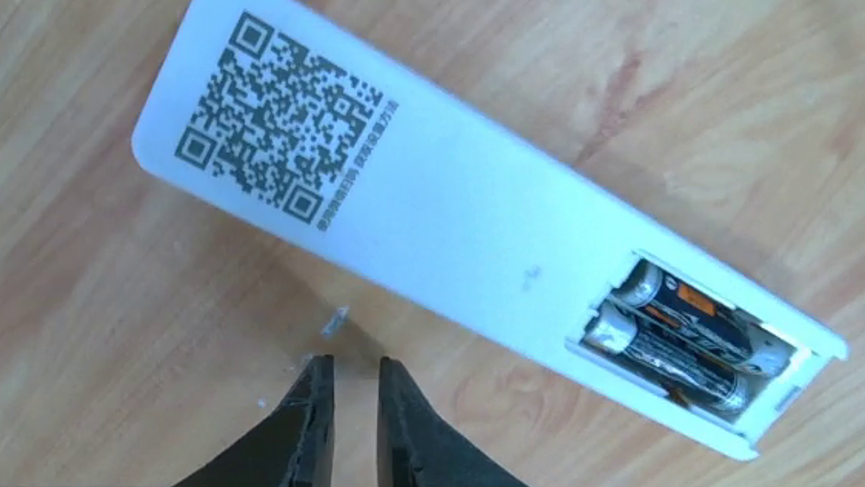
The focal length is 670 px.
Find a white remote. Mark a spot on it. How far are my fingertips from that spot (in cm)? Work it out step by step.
Where the fingertips would meet: at (354, 369), depth ~ 14.9 cm
White remote: at (437, 210), depth ~ 11.7 cm
Forward = object depth - fingertip depth = 11.7 - 14.9 = -3.2 cm
Right of the fingertips ~ 1.5 cm
Down from the fingertips ~ -3.2 cm
Total distance = sqrt(forward**2 + right**2 + down**2) = sqrt((-3.2)**2 + 1.5**2 + (-3.2)**2) = 4.8 cm
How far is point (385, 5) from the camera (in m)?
0.121
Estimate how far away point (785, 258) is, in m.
0.153
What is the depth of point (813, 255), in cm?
15.3
